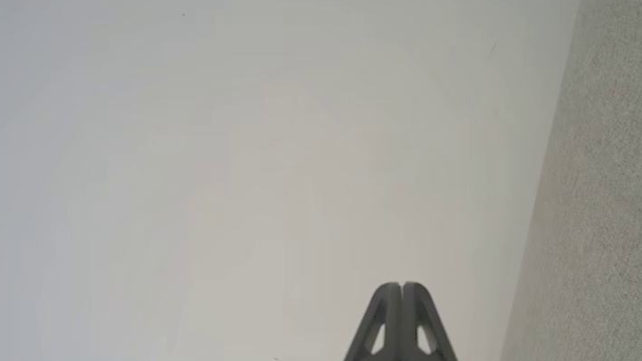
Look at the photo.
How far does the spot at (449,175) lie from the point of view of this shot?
0.597 meters
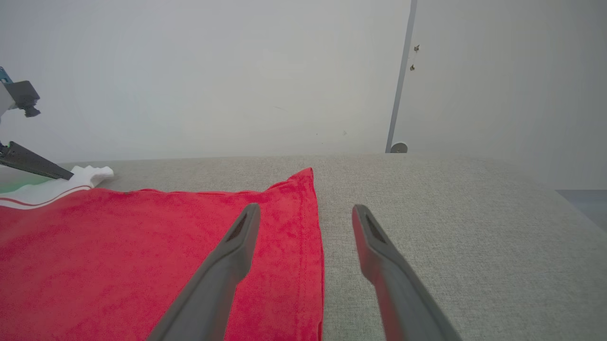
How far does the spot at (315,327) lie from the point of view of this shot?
0.154 meters
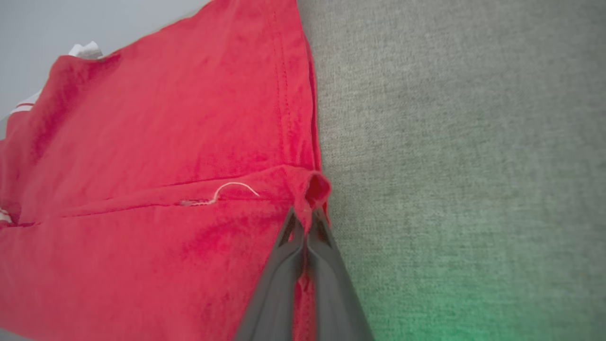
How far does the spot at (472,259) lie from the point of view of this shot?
0.080 meters
